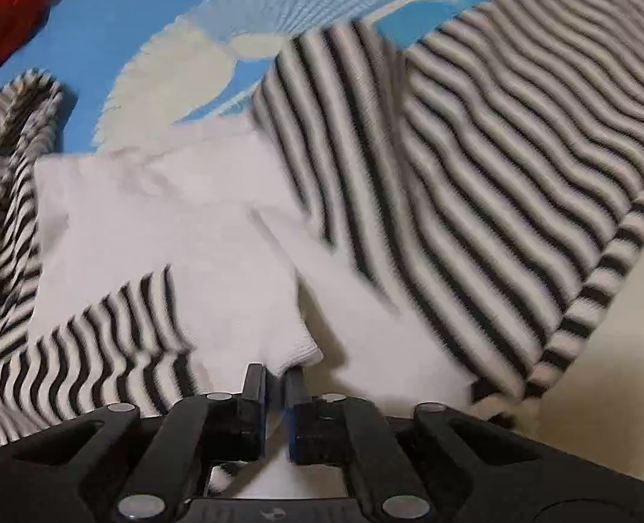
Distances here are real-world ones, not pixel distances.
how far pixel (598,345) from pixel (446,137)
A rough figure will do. roughly 0.13 meters
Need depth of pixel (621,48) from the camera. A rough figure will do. roughly 0.21 meters
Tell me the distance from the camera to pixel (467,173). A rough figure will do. roughly 0.21 meters
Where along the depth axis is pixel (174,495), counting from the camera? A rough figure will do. roughly 0.06 meters
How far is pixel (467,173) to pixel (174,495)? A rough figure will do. roughly 0.19 meters
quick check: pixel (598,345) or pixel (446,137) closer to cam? pixel (598,345)
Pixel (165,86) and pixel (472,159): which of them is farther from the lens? pixel (165,86)
